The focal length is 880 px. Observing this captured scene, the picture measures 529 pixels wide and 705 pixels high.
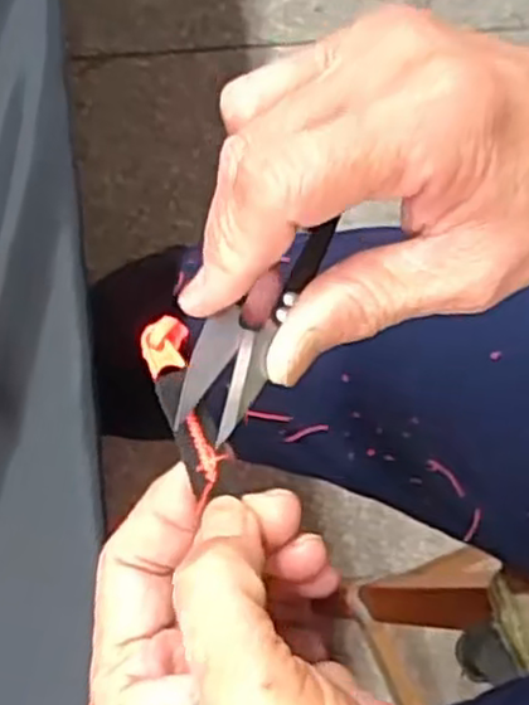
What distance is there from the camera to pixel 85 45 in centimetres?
121.0

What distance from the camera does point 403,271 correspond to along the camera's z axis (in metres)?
0.235

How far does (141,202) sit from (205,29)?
0.274 metres

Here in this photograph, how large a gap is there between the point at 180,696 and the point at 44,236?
167mm

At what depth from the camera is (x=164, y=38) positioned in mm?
1226

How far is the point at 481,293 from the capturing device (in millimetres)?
236

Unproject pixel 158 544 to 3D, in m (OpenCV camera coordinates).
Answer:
(-0.029, 0.052, 0.233)

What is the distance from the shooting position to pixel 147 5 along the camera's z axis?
124.9cm

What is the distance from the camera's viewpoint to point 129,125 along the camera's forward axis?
3.873 feet

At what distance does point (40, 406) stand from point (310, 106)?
0.133 meters

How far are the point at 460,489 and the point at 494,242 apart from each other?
22.8 cm

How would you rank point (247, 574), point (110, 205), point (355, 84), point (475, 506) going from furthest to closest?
point (110, 205) > point (475, 506) > point (355, 84) > point (247, 574)

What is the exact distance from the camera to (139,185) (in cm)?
115.7

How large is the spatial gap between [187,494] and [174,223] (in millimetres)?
960

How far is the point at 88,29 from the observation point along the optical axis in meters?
1.222

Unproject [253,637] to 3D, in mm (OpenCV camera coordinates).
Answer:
(-2, 64, 194)

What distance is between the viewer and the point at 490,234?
0.230 metres

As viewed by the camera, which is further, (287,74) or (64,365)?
(64,365)

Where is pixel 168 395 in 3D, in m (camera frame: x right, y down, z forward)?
(-0.026, 0.012, 0.232)

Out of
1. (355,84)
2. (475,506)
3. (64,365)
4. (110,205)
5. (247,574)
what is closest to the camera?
(247,574)

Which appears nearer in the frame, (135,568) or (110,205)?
(135,568)

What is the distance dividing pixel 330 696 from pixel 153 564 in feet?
0.207
